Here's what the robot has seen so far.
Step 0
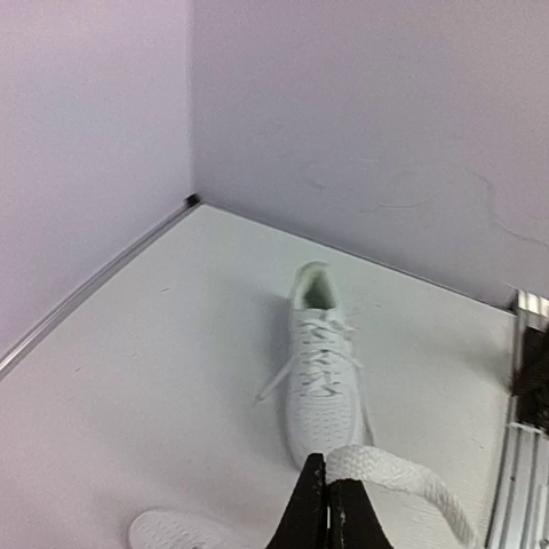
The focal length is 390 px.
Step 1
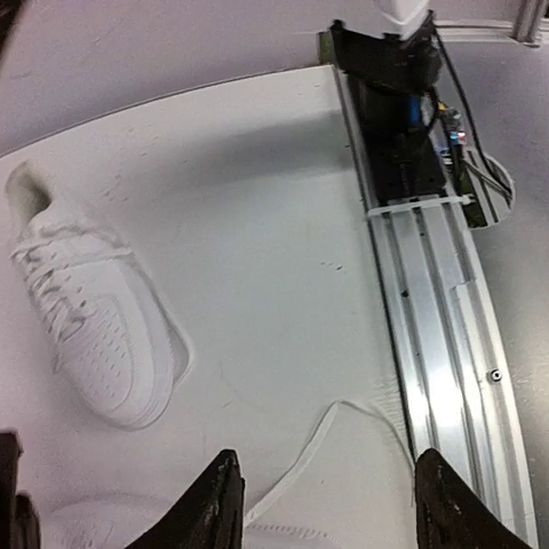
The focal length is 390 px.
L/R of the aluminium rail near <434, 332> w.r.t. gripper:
right
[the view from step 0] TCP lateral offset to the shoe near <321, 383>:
left by 1.5 centimeters
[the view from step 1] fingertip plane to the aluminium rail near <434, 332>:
19.9 centimeters
